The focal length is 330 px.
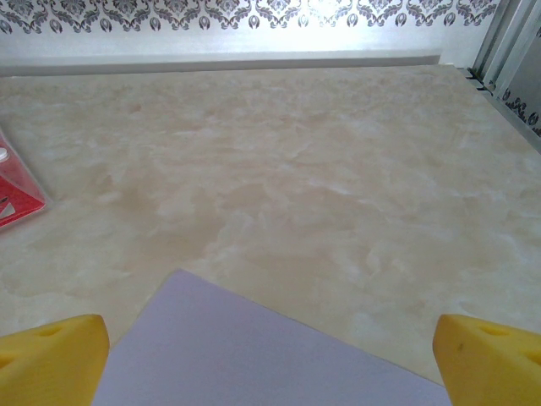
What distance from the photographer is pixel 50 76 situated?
392mm

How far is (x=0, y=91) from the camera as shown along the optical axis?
0.37 meters

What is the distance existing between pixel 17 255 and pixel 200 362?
0.475ft

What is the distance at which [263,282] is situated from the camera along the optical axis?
0.20 m

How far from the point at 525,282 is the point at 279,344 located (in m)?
0.15

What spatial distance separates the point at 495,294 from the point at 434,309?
0.04 m

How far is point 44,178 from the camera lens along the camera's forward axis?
0.27m

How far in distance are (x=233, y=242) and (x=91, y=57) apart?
35.6cm

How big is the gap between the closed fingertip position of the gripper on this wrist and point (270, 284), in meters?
0.11

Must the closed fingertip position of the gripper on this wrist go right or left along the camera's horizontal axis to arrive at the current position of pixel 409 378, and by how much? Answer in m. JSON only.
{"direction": "right", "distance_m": 0.068}

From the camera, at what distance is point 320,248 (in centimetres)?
21.8

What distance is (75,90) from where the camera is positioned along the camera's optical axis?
37.0 cm

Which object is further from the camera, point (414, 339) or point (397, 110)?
point (397, 110)

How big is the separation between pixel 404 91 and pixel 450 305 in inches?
10.32

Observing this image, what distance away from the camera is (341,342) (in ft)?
0.57

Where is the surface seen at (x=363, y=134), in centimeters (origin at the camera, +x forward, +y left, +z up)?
(30.9, -8.7, 6.7)

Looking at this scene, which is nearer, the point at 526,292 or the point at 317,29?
the point at 526,292

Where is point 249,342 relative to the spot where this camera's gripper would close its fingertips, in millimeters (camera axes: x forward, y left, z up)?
(82, 12, -37)

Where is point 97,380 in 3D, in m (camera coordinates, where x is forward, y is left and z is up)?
(0.089, 0.047, -0.047)

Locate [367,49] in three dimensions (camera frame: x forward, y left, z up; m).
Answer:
(0.429, -0.126, 0.204)

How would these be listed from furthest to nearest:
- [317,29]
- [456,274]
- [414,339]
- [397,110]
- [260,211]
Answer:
[317,29] > [397,110] > [260,211] > [456,274] > [414,339]

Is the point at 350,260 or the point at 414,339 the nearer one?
the point at 414,339

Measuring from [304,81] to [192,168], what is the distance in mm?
190

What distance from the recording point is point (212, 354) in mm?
171

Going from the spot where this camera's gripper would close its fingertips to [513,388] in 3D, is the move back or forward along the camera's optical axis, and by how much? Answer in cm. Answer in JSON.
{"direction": "back", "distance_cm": 2.8}

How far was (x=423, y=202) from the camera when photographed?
248 mm

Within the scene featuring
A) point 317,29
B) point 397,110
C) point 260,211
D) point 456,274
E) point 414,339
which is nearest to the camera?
point 414,339
